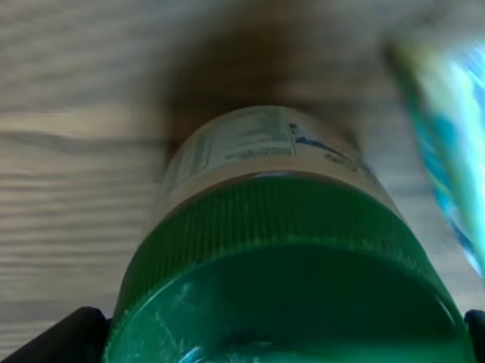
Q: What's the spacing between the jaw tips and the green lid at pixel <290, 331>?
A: 2.2 centimeters
